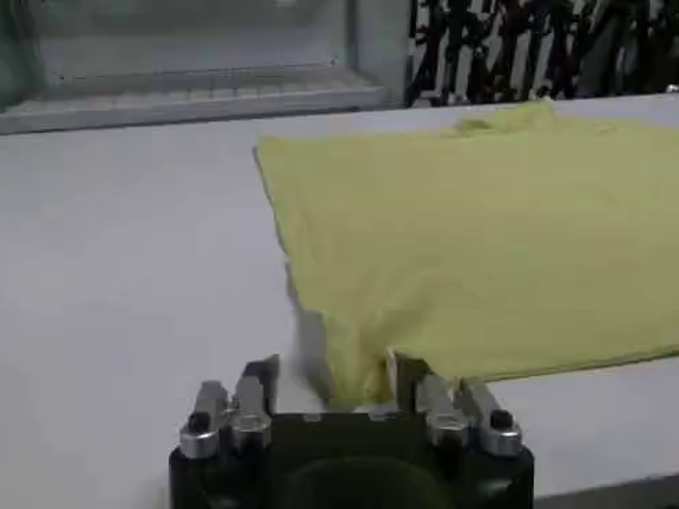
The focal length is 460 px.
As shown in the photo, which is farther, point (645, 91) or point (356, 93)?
point (645, 91)

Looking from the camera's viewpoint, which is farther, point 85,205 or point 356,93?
point 356,93

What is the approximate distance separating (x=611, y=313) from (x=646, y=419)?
7.8 centimetres

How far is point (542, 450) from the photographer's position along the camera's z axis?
7.74 inches

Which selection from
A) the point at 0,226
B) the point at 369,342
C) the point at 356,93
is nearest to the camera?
the point at 369,342

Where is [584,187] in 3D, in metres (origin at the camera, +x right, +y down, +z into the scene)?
(0.228, -0.063, 0.443)

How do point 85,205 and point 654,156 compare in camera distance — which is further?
point 654,156

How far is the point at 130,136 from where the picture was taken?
0.60 meters

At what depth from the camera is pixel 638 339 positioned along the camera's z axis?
0.842 feet

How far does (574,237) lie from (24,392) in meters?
0.37

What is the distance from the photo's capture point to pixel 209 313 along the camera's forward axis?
274 millimetres

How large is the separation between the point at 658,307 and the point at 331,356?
7.85 inches

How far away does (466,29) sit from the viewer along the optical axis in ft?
3.92

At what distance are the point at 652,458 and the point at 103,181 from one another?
486 millimetres

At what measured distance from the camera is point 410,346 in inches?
9.84

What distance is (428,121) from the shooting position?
64.7 cm

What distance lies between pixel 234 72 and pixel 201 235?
43.19 inches

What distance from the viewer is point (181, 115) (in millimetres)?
1037

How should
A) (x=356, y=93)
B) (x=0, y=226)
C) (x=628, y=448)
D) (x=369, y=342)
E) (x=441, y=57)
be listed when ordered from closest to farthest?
1. (x=628, y=448)
2. (x=369, y=342)
3. (x=0, y=226)
4. (x=356, y=93)
5. (x=441, y=57)

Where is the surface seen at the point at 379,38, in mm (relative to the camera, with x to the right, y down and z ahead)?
(96, -533, 1138)

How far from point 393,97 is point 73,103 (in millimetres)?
763

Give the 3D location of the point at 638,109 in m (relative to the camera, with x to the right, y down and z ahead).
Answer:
(0.437, -0.212, 0.700)

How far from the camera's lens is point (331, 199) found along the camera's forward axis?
1.348ft
